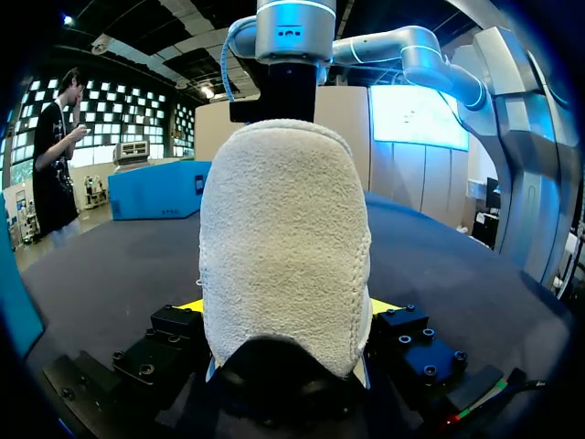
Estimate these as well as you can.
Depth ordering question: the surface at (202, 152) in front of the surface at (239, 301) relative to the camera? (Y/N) N.
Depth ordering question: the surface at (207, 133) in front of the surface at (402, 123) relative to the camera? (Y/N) N.
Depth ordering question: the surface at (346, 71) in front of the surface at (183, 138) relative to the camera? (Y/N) Y.
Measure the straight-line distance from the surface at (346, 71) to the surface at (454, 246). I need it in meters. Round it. 6.0
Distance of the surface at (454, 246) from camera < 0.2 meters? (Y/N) N.
